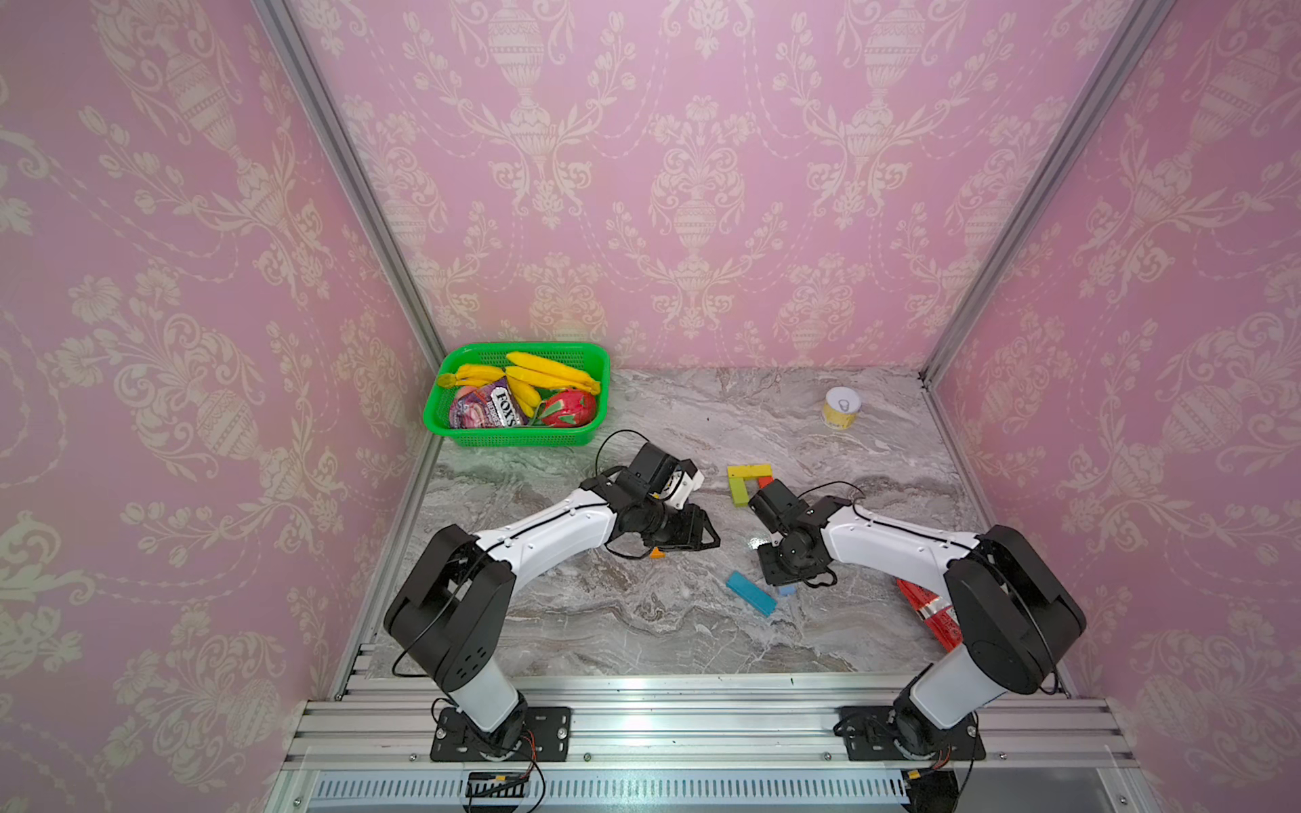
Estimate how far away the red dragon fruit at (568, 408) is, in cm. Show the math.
Actual span ≈ 12.7 cm
Endpoints: (538, 408), (598, 408)
Span in pixels = 598 - 538 = 60 px
Focal length ≈ 500 px
Distance from the camera = focal length * actual span / span in pixels = 500 * 12.7 / 60 = 105.8 cm
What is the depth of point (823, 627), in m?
0.856
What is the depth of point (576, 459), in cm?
107.6
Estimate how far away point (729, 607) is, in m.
0.878
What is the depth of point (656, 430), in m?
1.128
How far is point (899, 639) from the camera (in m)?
0.842
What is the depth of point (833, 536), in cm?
62.7
